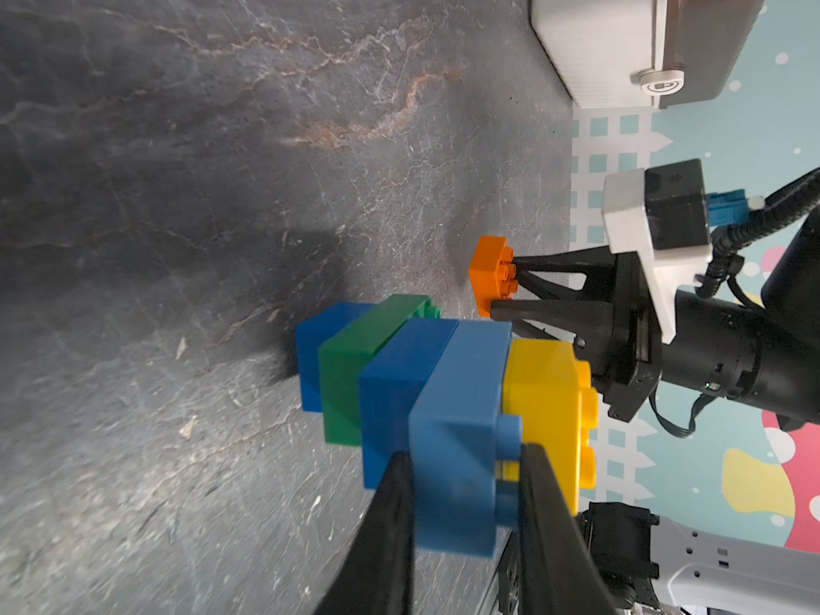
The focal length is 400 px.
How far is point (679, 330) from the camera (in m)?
0.243
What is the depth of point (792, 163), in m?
0.591
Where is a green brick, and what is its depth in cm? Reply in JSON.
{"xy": [354, 347], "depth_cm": 12.5}
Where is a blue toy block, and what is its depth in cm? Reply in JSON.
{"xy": [393, 379], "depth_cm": 10.6}
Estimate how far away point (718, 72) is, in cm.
50.2
